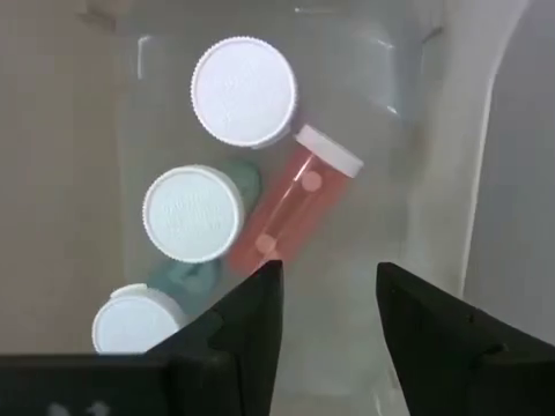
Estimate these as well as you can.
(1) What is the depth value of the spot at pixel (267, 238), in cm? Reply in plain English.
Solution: I'd say 15.1 cm.
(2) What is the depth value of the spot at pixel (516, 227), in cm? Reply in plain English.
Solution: I'd say 15.2 cm.
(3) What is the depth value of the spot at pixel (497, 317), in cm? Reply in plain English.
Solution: I'd say 16.1 cm.
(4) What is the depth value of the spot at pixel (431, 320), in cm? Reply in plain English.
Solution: I'd say 7.1 cm.
